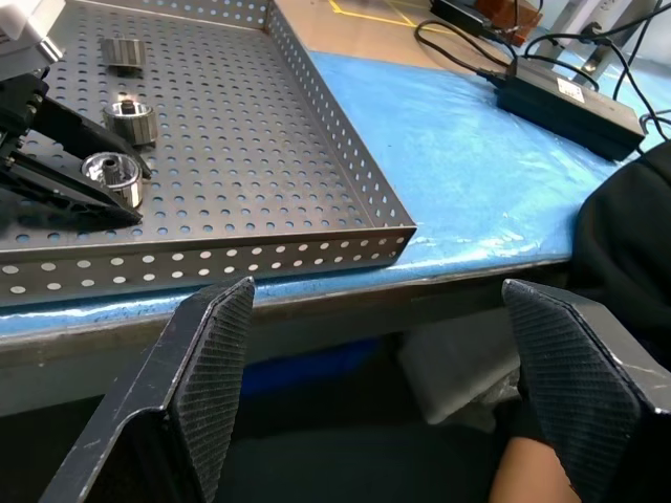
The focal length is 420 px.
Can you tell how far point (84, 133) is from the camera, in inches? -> ~9.8 in
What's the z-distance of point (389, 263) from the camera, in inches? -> ~11.3 in
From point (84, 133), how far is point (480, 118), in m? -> ~0.467 m
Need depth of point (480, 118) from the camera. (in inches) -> ~21.3 in
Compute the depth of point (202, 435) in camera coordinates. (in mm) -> ~67 mm
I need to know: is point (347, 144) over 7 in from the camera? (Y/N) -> Y
